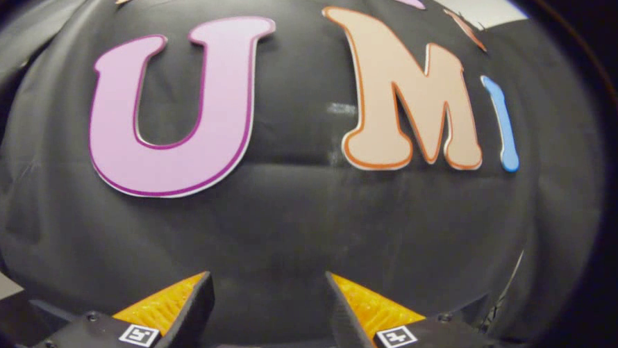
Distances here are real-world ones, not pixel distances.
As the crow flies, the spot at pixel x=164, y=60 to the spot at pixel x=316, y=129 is 23.8 cm.
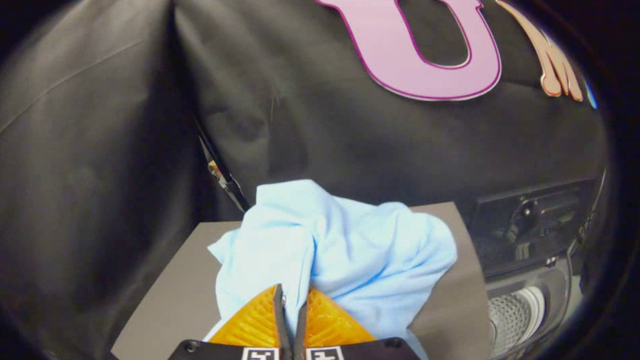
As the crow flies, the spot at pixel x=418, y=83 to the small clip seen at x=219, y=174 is 42.1 cm.
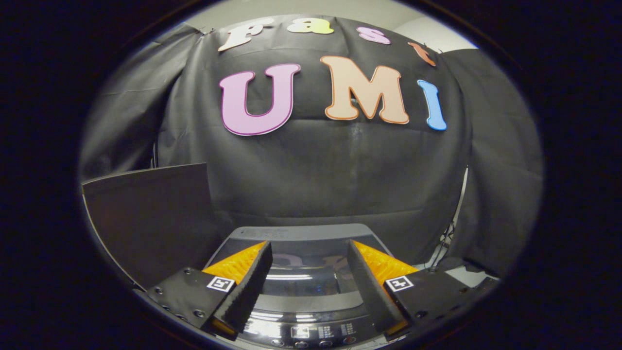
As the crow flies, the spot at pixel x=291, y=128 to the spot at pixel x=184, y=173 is 33.0 cm.
